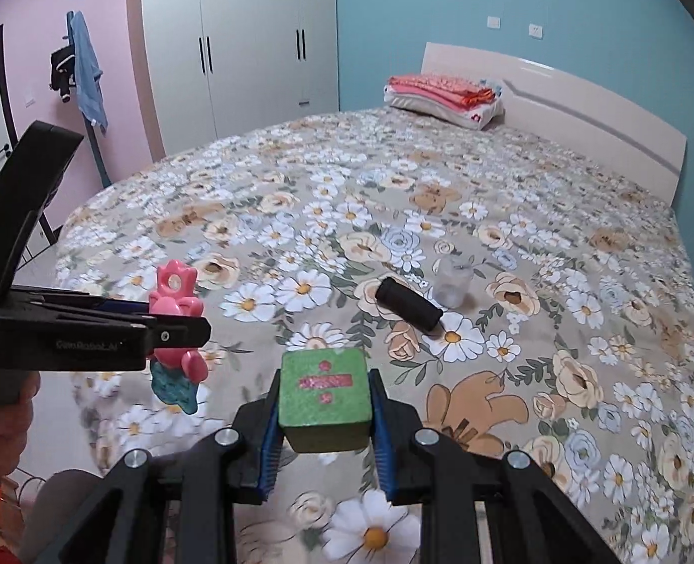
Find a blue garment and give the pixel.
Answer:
(88,81)

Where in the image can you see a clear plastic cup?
(452,282)

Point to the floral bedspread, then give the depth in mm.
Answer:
(528,221), 605 mm

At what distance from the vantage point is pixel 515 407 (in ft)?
0.906

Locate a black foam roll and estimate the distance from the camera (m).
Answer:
[408, 310], 0.369 m

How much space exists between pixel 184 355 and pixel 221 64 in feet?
7.353

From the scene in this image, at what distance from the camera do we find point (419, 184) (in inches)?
27.93

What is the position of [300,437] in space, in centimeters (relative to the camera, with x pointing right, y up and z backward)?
(-1.5, -5.1, -9.1)

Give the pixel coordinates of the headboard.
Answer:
(578, 101)

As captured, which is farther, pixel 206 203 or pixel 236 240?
pixel 206 203

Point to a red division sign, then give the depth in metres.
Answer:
[324, 395], 0.094 metres

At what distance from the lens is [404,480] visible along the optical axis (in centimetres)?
6.1

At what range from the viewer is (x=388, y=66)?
194.3 cm

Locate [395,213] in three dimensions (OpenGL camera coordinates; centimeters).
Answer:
(9.4, 13.3, -58.3)

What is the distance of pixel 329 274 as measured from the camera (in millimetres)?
437

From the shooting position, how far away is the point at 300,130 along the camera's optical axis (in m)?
1.169

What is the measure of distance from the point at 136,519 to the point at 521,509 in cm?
8.2

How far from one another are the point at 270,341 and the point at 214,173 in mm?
671

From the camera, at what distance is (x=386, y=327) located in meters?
0.371

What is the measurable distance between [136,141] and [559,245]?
2.773m

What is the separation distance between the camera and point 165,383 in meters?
0.168

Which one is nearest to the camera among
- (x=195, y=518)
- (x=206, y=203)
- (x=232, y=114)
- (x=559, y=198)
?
(x=195, y=518)

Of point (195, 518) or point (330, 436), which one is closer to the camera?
point (195, 518)
